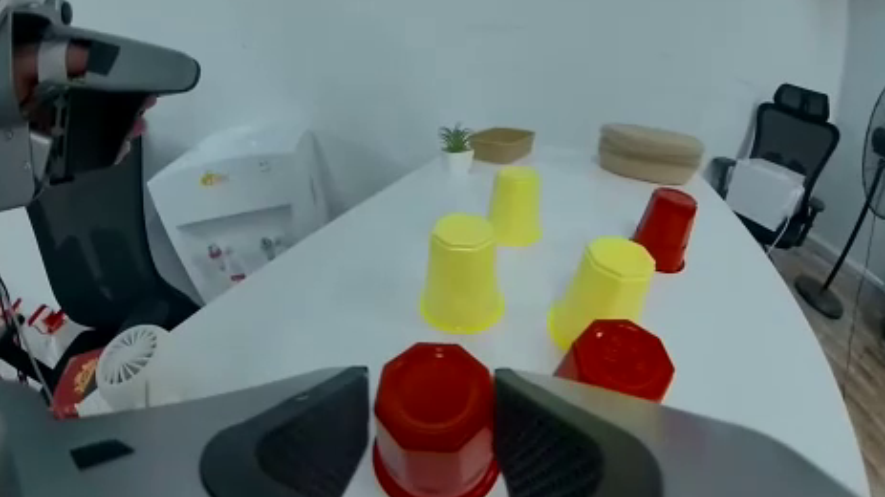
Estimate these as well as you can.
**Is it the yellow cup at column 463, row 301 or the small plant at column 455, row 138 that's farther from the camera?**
small plant

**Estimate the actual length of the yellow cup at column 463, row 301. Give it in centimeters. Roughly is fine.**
9

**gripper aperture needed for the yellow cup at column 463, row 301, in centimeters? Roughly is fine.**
5

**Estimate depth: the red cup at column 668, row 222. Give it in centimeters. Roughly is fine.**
25

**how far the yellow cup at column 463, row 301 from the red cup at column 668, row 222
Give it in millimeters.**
232

